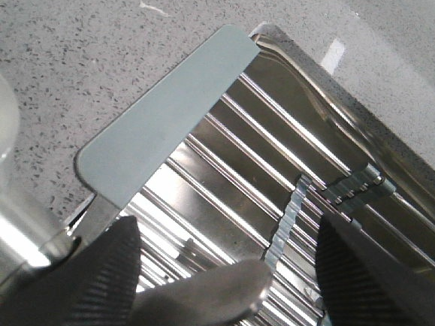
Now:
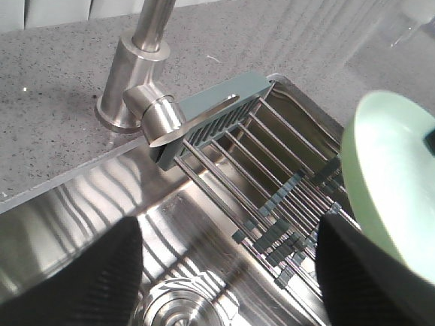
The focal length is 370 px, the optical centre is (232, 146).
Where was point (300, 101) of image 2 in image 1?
[301, 68]
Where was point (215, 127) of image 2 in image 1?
hidden
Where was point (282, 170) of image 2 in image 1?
[280, 187]
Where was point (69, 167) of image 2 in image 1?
out of view
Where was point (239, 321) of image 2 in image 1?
out of view
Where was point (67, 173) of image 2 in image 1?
out of view
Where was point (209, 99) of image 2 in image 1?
[156, 117]
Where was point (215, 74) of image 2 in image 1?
[161, 47]
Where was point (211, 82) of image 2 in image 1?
[156, 68]
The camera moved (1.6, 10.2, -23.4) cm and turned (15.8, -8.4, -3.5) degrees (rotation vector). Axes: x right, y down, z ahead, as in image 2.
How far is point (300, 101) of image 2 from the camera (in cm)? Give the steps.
Same point in image 1: (301, 68)
Lens distortion: small
With the camera's turn undone = (301, 68) rotated by (-15.8, 8.4, 3.5) degrees = (359, 176)
Parallax in y = 176 − 101 = 75 px
Pixels from centre = 176 − 146 = 30 px
Depth = (focal length × move down − pixels from centre × move ahead) / parallax = (370 × 10.2 − 30 × (-23.4)) / 75 = (3774 − (-702)) / 75 = 4476 / 75 = 59.7 cm
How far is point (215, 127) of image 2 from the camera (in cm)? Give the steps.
Same point in image 1: hidden, so can't triangulate
Estimated depth ≈ 49.8 cm
